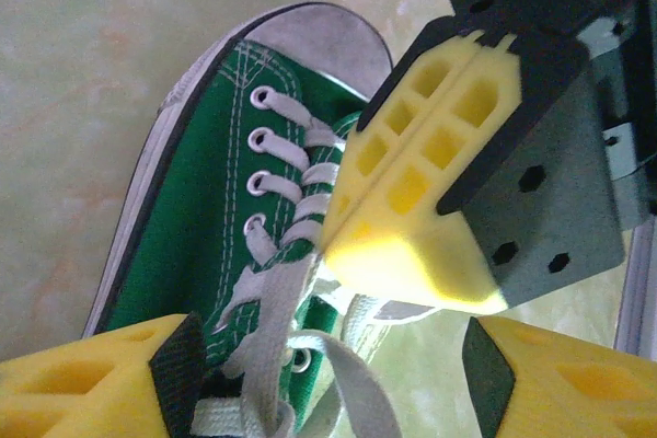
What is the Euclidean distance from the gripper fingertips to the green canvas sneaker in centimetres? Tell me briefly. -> Around 6.7 centimetres to the green canvas sneaker.
